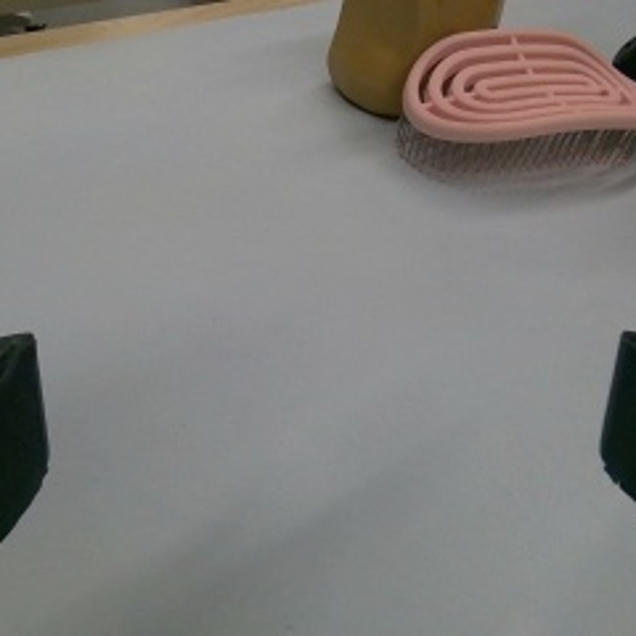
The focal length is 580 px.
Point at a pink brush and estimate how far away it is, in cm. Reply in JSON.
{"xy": [520, 104], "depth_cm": 24.2}
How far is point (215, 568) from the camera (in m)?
0.130
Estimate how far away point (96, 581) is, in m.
0.127
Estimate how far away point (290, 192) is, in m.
0.243
